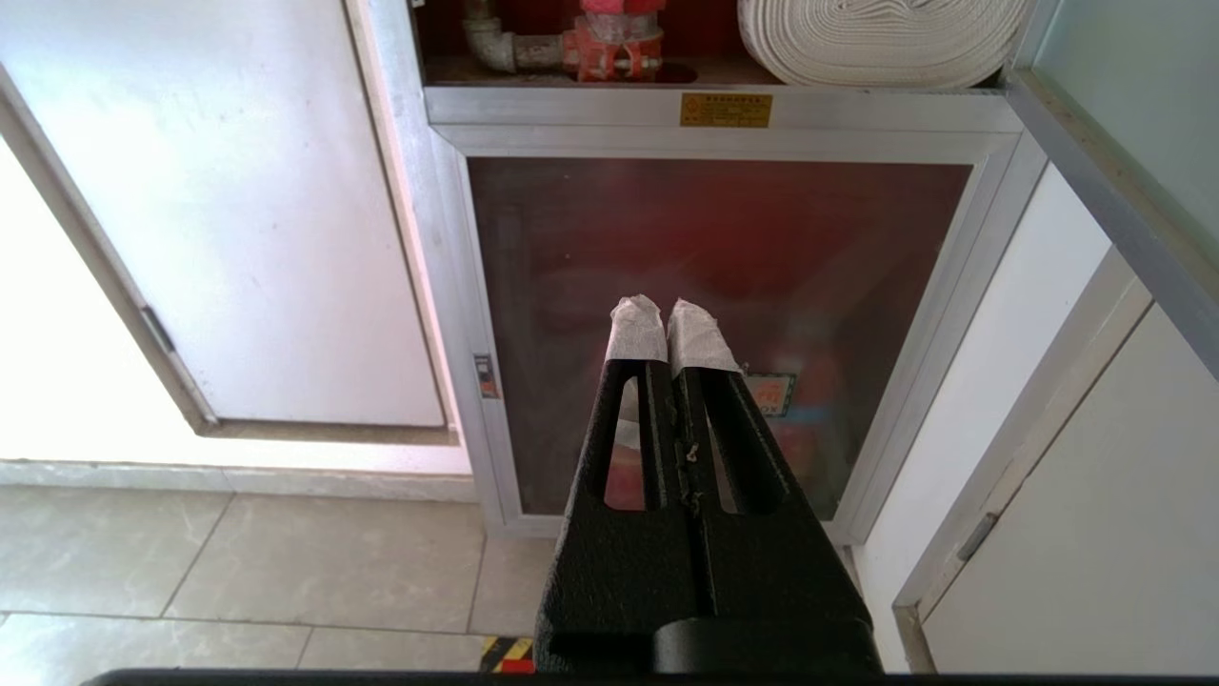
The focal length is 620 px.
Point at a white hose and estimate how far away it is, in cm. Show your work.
Pixel: (908, 44)
Edge pixels: (746, 43), (1012, 43)
Apparent size = 1012 − 746 = 266 px
Actual size ≈ 26.4 cm
Depth = focal length × actual size ÷ apparent size = 620 × 26.4 ÷ 266 = 61.5 cm
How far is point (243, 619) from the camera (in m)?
1.185
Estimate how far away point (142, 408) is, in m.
1.265
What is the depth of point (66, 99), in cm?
88.1
